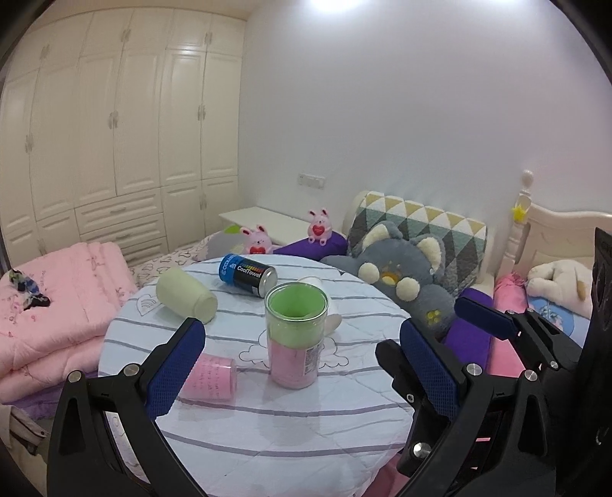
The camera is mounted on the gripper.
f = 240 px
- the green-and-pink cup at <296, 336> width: 6.4 cm
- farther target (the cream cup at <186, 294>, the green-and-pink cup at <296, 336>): The cream cup
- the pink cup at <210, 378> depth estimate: 22.7 cm
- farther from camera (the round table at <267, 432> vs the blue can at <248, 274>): The blue can
